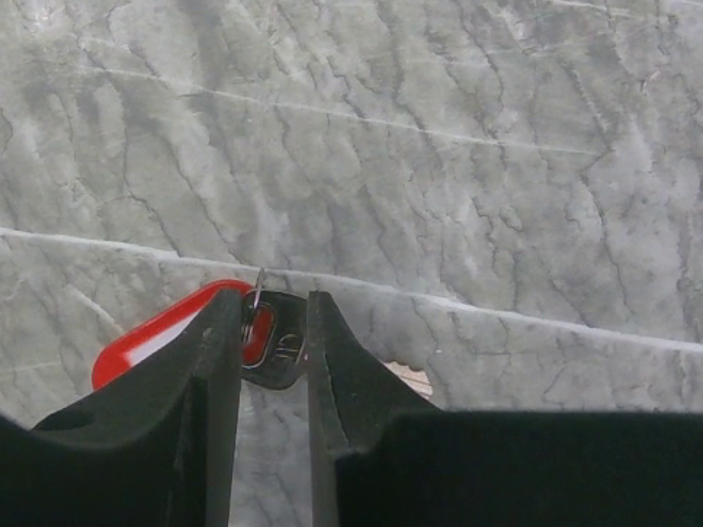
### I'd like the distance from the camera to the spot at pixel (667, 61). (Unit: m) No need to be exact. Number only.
0.15

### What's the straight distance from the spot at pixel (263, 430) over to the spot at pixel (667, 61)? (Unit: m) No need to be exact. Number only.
0.13

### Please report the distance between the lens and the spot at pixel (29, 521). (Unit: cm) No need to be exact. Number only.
3

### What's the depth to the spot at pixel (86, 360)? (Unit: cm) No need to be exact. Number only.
16

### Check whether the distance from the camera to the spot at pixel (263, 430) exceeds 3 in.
Yes

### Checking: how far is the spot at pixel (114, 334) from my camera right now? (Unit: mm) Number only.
154

